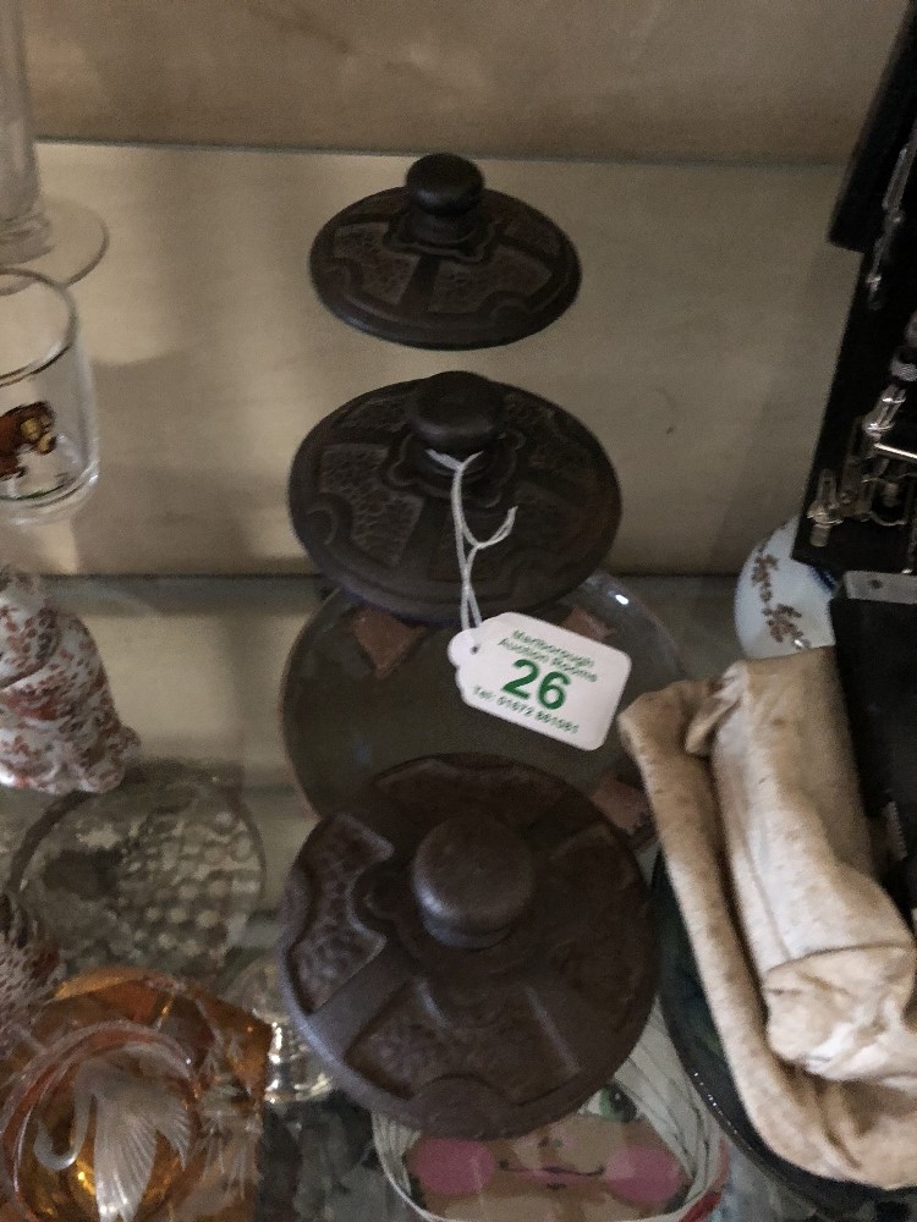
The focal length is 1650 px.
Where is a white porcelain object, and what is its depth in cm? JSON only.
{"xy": [781, 599], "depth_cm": 55.9}
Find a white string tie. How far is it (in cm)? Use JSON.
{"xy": [468, 538], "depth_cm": 44.7}
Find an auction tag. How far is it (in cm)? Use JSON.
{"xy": [541, 677], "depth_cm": 45.9}
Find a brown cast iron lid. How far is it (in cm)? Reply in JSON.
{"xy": [470, 946], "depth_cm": 40.6}
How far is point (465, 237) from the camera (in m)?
0.455
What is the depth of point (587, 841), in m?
0.437
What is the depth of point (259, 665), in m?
0.615
